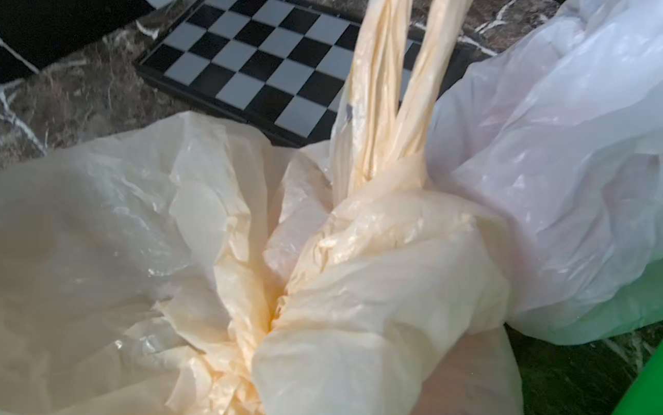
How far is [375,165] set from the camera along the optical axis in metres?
0.12

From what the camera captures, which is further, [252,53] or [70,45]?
[70,45]

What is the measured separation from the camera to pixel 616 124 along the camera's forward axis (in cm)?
15.3

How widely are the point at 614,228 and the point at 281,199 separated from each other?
0.471 feet

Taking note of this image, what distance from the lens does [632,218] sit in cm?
15.2

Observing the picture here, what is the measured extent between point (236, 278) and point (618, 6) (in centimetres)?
22.0

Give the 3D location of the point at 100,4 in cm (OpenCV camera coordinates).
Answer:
(-28.9, -23.5, 43.6)

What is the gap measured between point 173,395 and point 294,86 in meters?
0.24

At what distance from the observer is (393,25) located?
11.6 cm

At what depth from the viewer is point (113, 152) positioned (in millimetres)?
163

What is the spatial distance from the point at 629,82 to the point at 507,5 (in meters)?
0.25

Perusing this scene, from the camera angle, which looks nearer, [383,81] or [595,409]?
[383,81]

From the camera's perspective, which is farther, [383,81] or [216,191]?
[216,191]

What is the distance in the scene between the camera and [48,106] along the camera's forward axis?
0.36 meters

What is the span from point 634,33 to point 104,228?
264 mm

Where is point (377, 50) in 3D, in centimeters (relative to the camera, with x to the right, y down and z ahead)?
(1.5, -4.8, 11.6)

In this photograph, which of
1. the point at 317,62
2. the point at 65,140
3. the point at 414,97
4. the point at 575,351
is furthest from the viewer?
the point at 65,140

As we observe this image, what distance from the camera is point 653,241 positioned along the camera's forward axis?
15.2 centimetres

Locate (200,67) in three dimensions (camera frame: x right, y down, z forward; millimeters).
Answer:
(-121, -120, 322)

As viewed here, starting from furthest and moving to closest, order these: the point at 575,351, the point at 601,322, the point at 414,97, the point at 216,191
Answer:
the point at 575,351
the point at 601,322
the point at 216,191
the point at 414,97

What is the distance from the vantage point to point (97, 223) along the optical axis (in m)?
0.16

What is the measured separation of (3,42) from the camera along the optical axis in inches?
15.76

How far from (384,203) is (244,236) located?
54 mm
